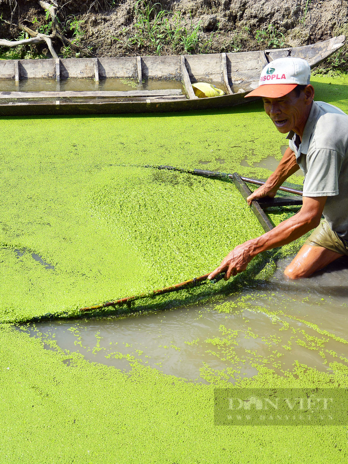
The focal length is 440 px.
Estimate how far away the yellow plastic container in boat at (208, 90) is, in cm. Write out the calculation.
Opposite edges: (194, 93), (223, 91)
Physical size ≈ 30.7 cm
Size in the image = √((223 - 194)² + (93 - 91)²) = 29 px
Distance from the camera = focal length · physical size / size in the image = 440 · 30.7 / 29 = 465.8 cm
